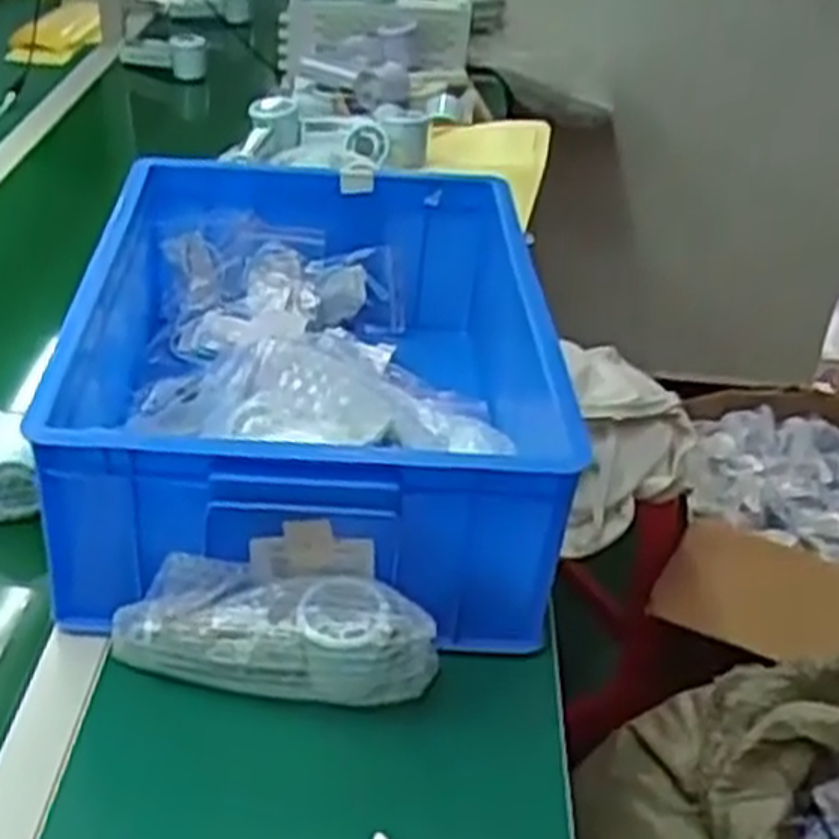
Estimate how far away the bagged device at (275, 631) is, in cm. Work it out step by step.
Endpoints: (116, 612), (438, 653)
Real size ~ 20.8 cm
Size in pixels = sqrt((438 - 116)**2 + (653 - 612)**2) = 325 px
Focal length ~ 1140 px
Depth = focal length * real size / size in pixels = 1140 * 20.8 / 325 = 73.0 cm
